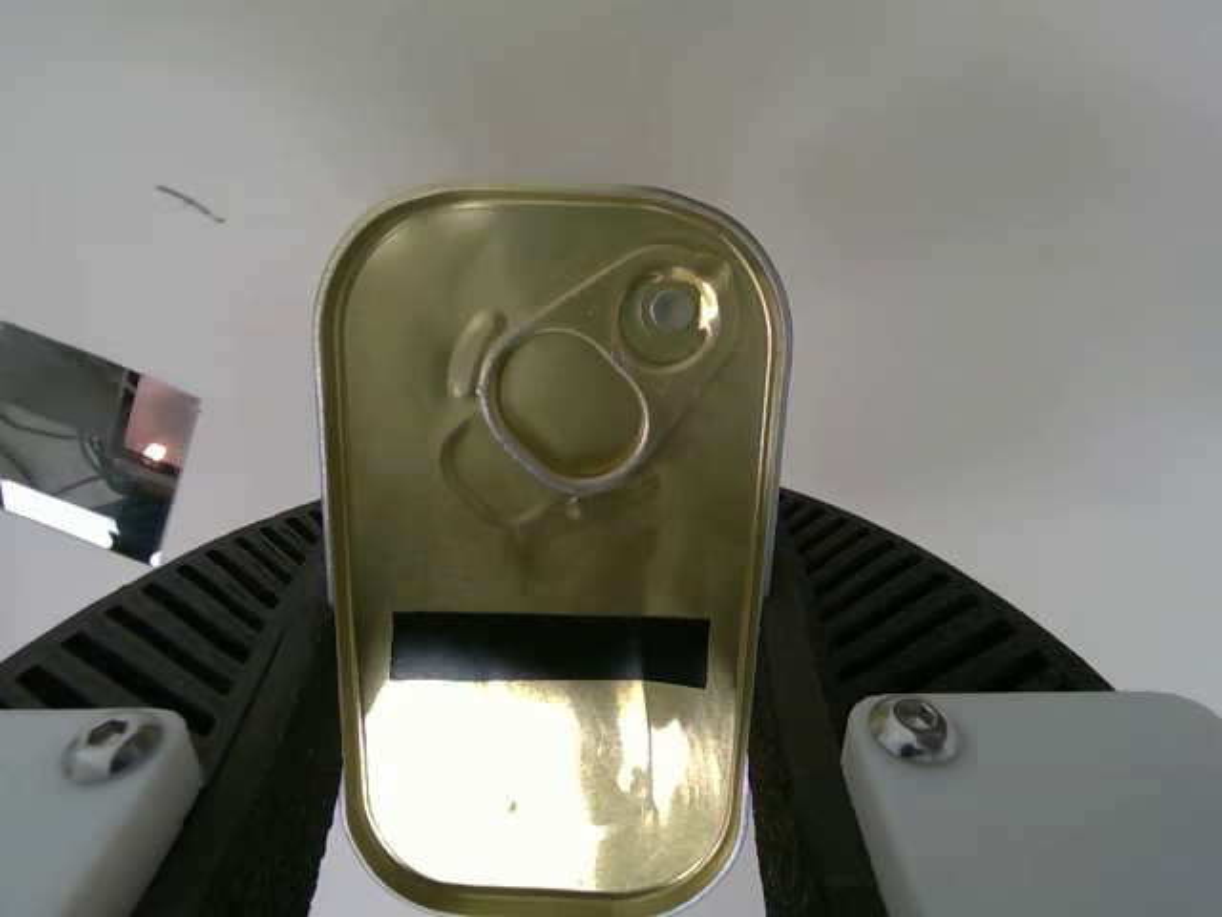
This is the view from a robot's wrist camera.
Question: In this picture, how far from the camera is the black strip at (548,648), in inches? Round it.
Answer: 4in

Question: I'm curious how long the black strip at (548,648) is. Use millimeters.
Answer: 39mm

